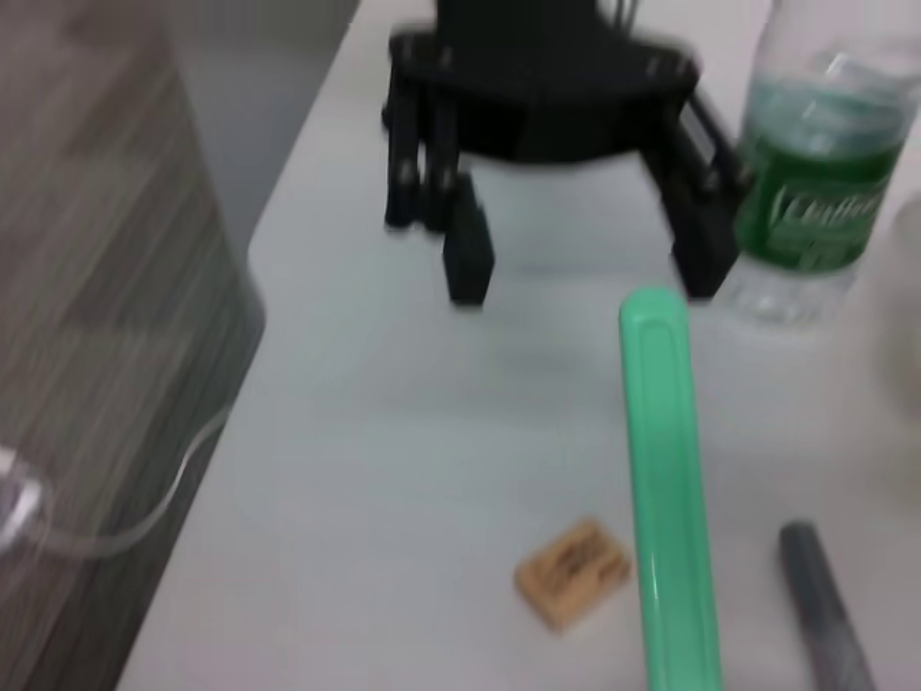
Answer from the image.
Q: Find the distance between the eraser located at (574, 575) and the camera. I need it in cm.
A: About 27cm
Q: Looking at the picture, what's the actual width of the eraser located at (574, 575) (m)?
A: About 0.02m
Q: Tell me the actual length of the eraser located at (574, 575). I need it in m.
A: About 0.03m
